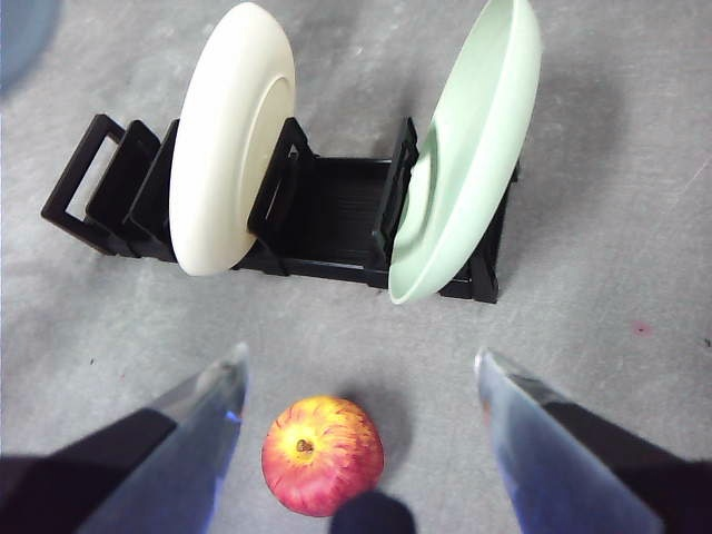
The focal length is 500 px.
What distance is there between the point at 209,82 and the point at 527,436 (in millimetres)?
255

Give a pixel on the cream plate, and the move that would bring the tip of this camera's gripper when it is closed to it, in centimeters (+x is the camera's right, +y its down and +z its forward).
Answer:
[228, 138], offset (-8.0, -10.1, 16.2)

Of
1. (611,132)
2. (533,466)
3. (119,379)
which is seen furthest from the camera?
(119,379)

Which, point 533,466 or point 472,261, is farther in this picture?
point 472,261

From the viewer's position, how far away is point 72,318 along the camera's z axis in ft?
1.604

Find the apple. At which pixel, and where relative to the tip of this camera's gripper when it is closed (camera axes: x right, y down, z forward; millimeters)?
(324, 454), offset (-24, 85, 160)

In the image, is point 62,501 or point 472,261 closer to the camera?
point 62,501

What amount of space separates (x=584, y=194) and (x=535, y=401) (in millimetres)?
315

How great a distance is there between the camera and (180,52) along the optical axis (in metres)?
0.630

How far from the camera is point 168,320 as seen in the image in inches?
17.74

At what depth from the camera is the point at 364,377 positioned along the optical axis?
0.371 meters

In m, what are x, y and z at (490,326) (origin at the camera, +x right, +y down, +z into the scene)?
(0.089, 0.044, 0.357)

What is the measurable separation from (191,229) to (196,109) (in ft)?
0.231

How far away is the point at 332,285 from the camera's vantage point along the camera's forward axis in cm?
41.5

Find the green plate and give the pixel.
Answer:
[473,146]

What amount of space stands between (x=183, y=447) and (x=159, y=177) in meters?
0.394

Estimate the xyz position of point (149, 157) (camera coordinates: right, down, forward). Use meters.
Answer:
(-0.214, -0.107, 0.501)

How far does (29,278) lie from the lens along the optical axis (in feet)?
1.756

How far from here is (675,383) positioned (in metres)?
0.305

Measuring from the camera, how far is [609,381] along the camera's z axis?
31.7 centimetres
